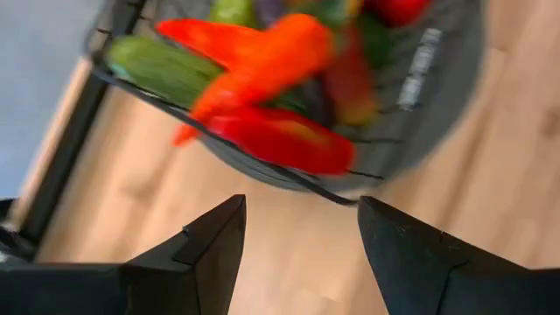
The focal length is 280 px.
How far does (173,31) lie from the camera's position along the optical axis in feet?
0.820

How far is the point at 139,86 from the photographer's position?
0.682 ft

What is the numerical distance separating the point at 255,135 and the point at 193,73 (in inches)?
3.01

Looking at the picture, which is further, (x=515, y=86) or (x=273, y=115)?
(x=515, y=86)

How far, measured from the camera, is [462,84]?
310 mm

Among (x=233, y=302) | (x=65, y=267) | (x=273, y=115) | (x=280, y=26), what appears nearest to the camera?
(x=65, y=267)

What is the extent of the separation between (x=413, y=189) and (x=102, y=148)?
0.342 metres

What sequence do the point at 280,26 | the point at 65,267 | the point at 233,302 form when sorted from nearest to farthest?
1. the point at 65,267
2. the point at 280,26
3. the point at 233,302

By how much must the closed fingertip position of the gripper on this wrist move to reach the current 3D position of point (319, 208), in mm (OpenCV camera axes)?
(31, 33, 197)

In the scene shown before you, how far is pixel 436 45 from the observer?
0.312m

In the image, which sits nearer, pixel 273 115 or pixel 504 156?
pixel 273 115

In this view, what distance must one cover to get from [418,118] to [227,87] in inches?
9.05

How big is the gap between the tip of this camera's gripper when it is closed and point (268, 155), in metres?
0.075

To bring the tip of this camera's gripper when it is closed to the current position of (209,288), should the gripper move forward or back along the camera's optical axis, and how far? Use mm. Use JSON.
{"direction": "back", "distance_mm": 43}

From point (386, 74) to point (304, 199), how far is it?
0.537ft

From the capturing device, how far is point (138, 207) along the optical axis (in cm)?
30.6

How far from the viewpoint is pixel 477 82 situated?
311 mm

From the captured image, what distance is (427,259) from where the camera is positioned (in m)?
0.067

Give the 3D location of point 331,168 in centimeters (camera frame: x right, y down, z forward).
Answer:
(3.4, 0.5, 19.6)

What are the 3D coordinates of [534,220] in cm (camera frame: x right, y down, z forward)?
(27.6, 6.5, 30.7)

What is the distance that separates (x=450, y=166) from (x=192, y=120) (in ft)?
0.900

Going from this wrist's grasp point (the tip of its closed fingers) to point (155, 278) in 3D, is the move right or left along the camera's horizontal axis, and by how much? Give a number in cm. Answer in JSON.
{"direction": "left", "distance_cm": 2.9}

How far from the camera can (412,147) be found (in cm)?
30.8

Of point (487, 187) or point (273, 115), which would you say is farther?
point (487, 187)

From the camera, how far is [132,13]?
0.305 meters

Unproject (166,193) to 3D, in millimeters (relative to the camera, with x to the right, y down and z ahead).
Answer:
(-125, 36, 306)

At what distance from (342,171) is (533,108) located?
0.268 m
